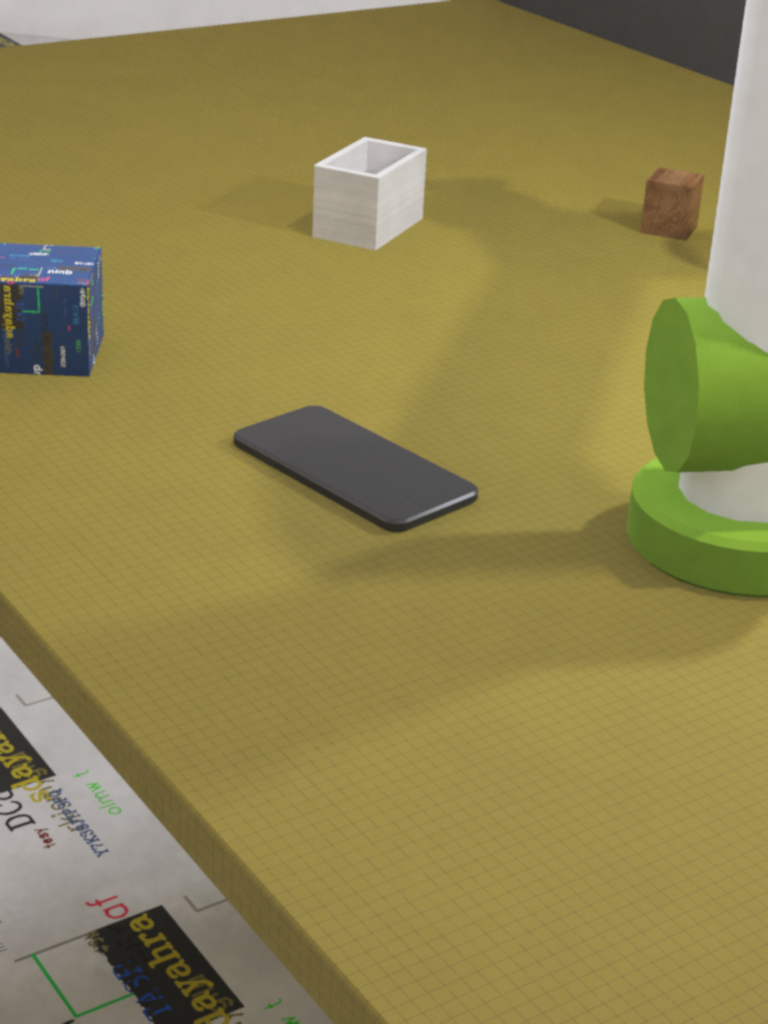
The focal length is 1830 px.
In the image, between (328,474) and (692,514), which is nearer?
(692,514)

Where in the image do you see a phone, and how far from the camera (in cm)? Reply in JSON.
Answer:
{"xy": [356, 468], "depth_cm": 110.9}

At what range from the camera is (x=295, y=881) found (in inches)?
30.75

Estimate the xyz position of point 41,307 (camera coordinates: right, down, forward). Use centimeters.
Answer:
(-22.5, -13.5, 120.3)

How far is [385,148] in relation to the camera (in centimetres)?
152.5

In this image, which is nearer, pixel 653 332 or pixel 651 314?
pixel 653 332

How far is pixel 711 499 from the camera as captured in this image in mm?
1018

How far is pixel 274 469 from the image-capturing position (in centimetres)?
112.1

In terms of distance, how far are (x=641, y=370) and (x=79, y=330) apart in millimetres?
389

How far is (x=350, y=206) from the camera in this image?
1.463 m

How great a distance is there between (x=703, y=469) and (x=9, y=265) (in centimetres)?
49.9

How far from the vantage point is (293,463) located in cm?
111.1

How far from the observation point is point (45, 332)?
3.976ft

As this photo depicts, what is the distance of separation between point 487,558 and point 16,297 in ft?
1.248

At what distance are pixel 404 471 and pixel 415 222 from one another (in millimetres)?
476

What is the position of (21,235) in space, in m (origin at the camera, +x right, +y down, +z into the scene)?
(-0.289, -0.221, 1.461)

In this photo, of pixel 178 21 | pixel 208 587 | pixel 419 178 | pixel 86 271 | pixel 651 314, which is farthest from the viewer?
pixel 178 21

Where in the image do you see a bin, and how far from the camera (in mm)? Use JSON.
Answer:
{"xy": [366, 196], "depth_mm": 1453}

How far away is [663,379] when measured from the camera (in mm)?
1019
